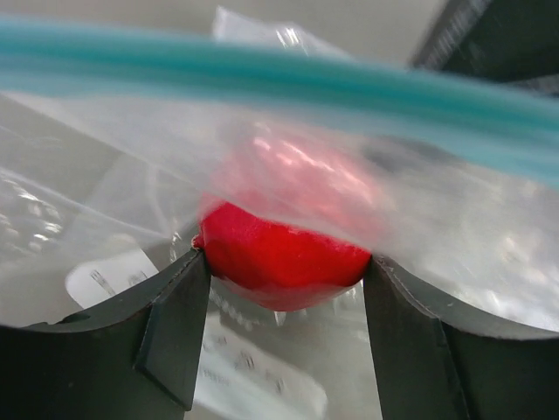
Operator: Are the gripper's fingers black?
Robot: Yes, they are black.
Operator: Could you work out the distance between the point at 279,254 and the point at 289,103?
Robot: 12.0 centimetres
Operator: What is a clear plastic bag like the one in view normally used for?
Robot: It is normally used to hold and store small items or food.
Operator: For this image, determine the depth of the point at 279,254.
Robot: 11.5 centimetres
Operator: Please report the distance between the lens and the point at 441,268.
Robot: 19.7 centimetres
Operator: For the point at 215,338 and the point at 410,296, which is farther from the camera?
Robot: The point at 215,338
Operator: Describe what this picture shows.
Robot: Two black gripper fingers are around a shiny red object, with clear plastic and a blurry teal strip in front of it and a grey surface behind.
